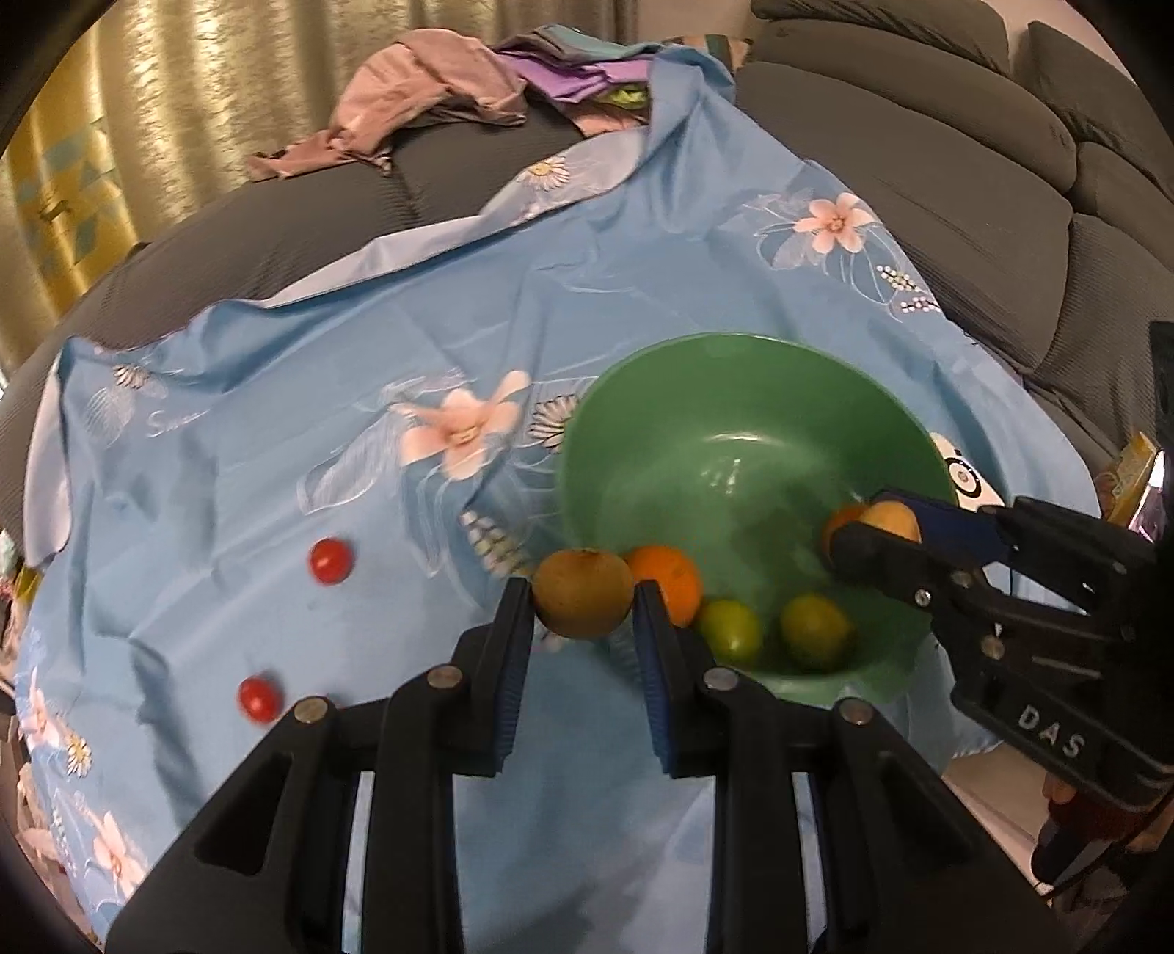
I'm curious, is the brown round fruit at (585, 591) narrower than 1cm?
Answer:
no
Answer up or down. In the frame, which way is the brown round fruit at (585, 591) from the blue floral cloth at (393, 412)?
Answer:
down
In the photo, is the blue floral cloth at (393, 412) right or left of the green bowl at (723, 448)?
Answer:
left
Relative to the small red tomato at (332, 561), tell me if the green bowl at (723, 448) is right or left in the image.
Answer:
right
In the picture, would the blue floral cloth at (393, 412) be moved right or left to get to the brown round fruit at (585, 591)?
Answer:
right
Is the brown round fruit at (585, 591) closer to the camera than the blue floral cloth at (393, 412)? Answer closer if so, farther if not.
Answer:
closer
